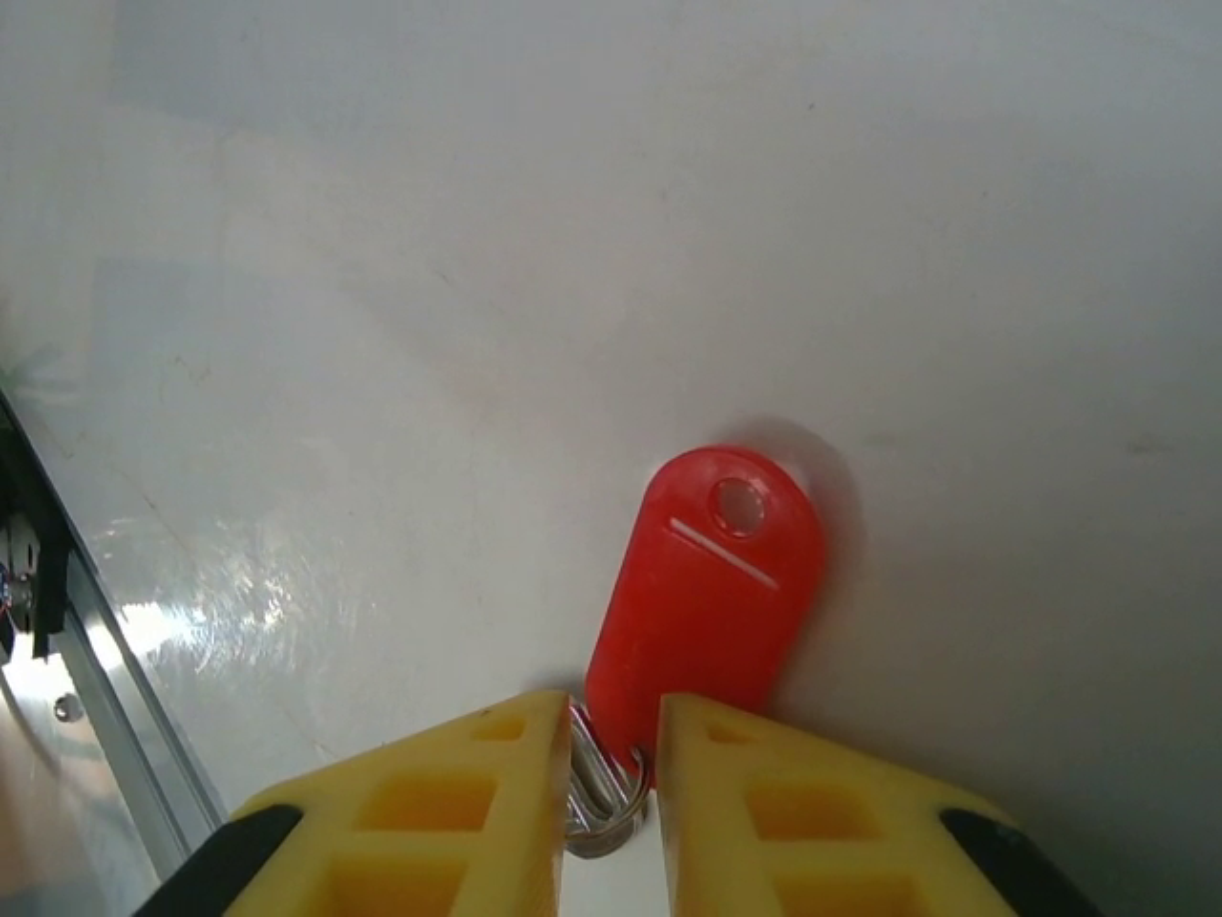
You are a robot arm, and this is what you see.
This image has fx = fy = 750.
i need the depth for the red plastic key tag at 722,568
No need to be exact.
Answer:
The distance from the camera to the red plastic key tag at 722,568 comes out to 8 cm.
